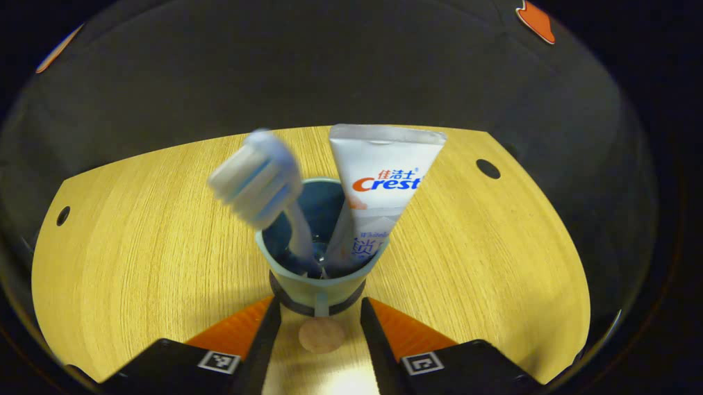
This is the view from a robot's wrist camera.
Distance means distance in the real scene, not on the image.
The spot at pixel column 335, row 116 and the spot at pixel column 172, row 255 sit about 31.7 cm from each other.
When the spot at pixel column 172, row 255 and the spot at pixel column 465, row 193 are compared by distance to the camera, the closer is the spot at pixel column 172, row 255.
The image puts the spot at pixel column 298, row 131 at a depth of 32.6 cm.
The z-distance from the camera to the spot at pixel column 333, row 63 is 24.0 cm.
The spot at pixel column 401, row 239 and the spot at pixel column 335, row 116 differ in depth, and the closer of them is the spot at pixel column 401, row 239.
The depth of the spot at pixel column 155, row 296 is 14.8 cm.
